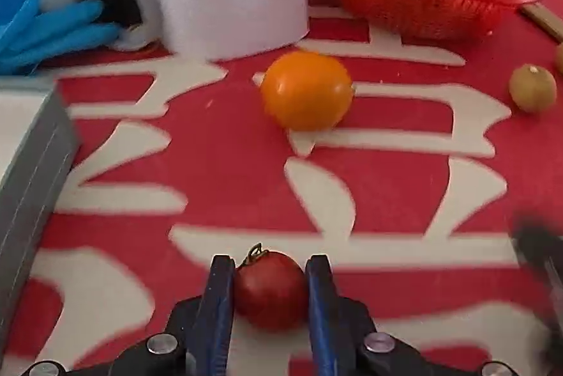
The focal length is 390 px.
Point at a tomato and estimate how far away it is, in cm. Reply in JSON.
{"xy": [272, 289], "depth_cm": 10.8}
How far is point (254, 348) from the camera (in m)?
0.115
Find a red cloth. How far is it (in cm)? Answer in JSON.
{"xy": [405, 182], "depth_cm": 15.2}
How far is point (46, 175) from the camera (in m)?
0.137
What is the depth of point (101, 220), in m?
0.142
